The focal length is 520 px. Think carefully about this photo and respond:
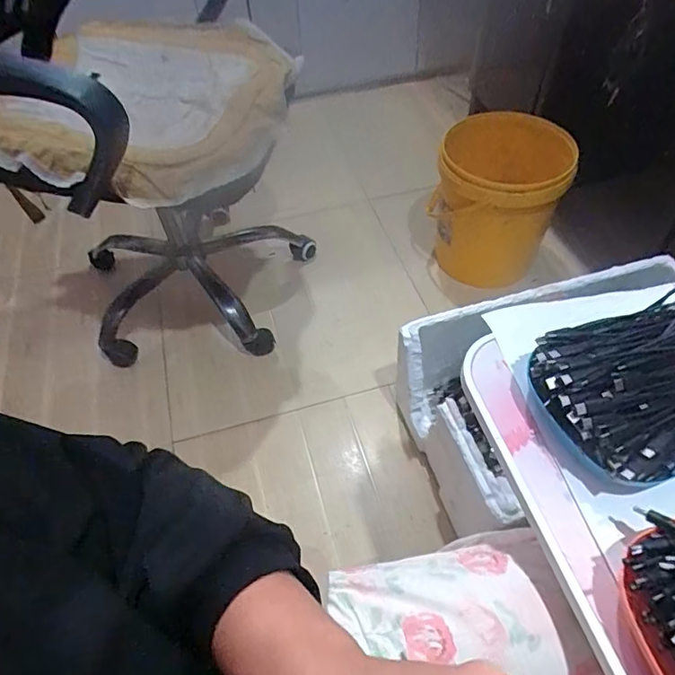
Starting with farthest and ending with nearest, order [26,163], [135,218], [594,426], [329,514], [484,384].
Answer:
[135,218] → [329,514] → [26,163] → [484,384] → [594,426]

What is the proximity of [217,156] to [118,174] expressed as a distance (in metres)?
0.15

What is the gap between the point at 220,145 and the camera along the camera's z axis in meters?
0.82

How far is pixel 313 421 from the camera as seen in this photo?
102.3 cm

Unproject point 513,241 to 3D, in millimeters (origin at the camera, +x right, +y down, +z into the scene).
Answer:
(377, -204, 1109)

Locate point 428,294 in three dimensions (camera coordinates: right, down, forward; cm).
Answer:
(23.2, -10.8, 131.8)

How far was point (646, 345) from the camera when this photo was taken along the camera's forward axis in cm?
39.7

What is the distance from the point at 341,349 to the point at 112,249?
0.58m

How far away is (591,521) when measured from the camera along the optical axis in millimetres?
377

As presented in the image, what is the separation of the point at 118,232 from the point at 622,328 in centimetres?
106.0

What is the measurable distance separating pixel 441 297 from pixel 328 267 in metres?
0.29

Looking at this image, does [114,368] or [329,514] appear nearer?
[329,514]

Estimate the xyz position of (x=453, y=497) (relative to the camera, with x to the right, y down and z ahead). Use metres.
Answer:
(0.201, 0.277, 0.895)

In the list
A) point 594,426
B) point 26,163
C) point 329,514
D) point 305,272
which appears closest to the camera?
point 594,426

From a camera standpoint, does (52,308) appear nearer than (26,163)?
No

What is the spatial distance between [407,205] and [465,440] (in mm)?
851

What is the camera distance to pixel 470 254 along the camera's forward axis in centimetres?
115.9

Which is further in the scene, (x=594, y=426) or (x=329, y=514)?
(x=329, y=514)

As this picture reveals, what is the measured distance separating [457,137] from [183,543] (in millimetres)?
1132

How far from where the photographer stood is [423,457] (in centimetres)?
95.4

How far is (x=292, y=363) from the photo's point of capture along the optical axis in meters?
1.10

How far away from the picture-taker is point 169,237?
1.14 metres

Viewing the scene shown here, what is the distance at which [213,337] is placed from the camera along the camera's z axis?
3.690 feet
